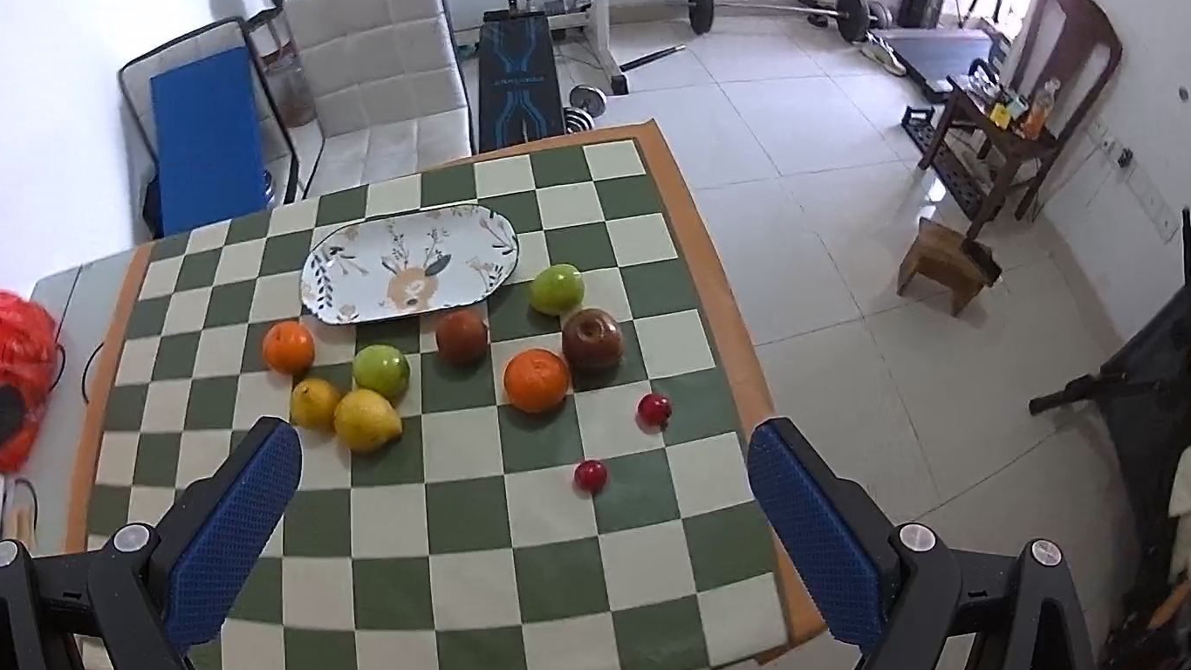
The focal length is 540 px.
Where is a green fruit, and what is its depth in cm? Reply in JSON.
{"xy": [559, 286], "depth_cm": 57.2}
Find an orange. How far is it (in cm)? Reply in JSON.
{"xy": [535, 377], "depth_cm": 50.7}
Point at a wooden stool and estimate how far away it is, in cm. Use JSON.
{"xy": [937, 255], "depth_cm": 118.6}
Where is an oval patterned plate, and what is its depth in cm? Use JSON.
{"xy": [414, 263], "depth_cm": 65.7}
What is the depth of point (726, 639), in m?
0.367
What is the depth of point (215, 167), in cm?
112.3
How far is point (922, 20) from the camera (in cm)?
216.1
